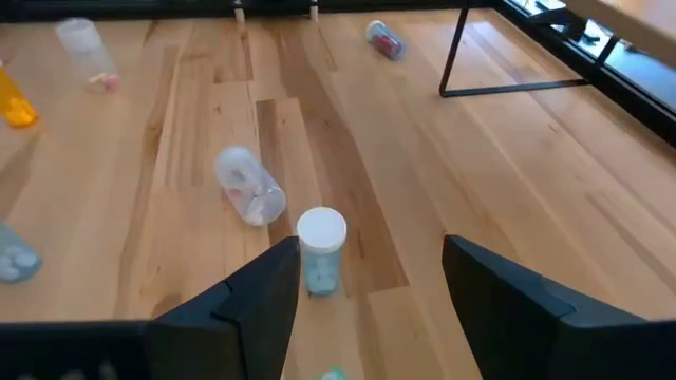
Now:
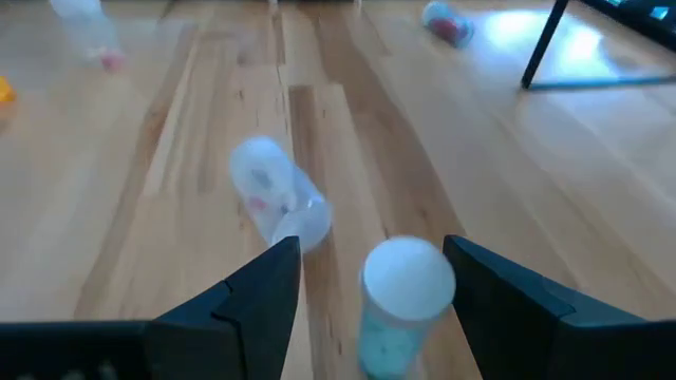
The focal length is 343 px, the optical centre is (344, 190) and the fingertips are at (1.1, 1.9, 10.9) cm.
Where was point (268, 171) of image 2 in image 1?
[243, 170]
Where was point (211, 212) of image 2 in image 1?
[203, 200]
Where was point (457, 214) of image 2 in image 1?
[377, 197]
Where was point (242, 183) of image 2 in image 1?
[224, 179]
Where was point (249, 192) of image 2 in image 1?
[230, 185]
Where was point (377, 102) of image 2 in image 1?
[325, 112]
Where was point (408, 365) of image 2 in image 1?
[335, 286]
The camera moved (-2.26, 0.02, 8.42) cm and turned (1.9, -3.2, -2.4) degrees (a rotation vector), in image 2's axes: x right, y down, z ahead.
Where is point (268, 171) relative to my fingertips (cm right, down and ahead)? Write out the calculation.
Match in image 1: (243, 170)
Lens distortion: small
Corrected for the turn = (243, 170) rotated by (-1.9, 3.2, 2.4) degrees = (264, 178)
Parallax in y = 178 − 171 = 7 px, too small to triangulate
Estimated depth ≈ 17.8 cm
Right of the camera = (x − centre x) × depth / focal length = (268 − 344) × 17.8 / 343 = -3.9 cm
Down from the camera = (y − centre y) × depth / focal length = (171 − 190) × 17.8 / 343 = -1.0 cm
From the fingertips = (right, down, depth) − fingertips = (-3.9, -1.0, 17.8) − (1.1, 1.9, 10.9) = (-5.0, -2.9, 6.9) cm
Between the fingers? no
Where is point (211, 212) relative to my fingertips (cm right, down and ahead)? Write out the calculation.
Match in image 1: (203, 200)
Lens distortion: small
Corrected for the turn = (203, 200) rotated by (-1.9, 3.2, 2.4) degrees = (224, 206)
Parallax in x = 224 − 211 = 13 px
Pixels from centre = 224 − 344 = -120 px
Depth = (focal length × move right − pixels from centre × move ahead) / parallax = (343 × (-2.26) − (-120) × 8.42) / 13 = (-775.18 − (-1010.4)) / 13 = 235.22 / 13 = 18.1 cm
Right of the camera = (x − centre x) × depth / focal length = (211 − 344) × 18.1 / 343 = -7.0 cm
Down from the camera = (y − centre y) × depth / focal length = (212 − 190) × 18.1 / 343 = 1.2 cm
From the fingertips = (right, down, depth) − fingertips = (-7.0, 1.2, 18.1) − (1.1, 1.9, 10.9) = (-8.1, -0.7, 7.2) cm
Between the fingers? no
